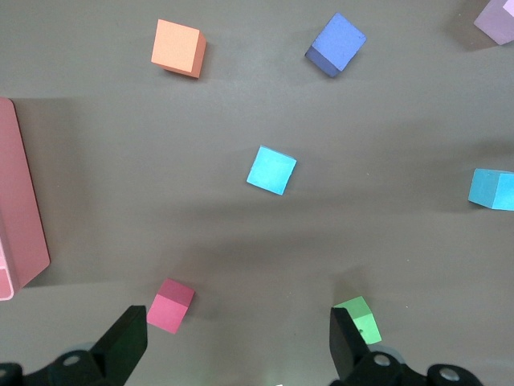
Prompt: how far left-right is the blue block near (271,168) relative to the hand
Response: 2.9 centimeters right.

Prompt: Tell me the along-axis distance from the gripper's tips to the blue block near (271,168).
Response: That'd be 33.0 centimeters.

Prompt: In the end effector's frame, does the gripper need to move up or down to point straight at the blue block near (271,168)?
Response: Shift up.

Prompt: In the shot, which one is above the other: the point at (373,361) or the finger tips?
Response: In the shot, the finger tips are above the point at (373,361).

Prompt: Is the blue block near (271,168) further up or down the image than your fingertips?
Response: The blue block near (271,168) is further up in the image.

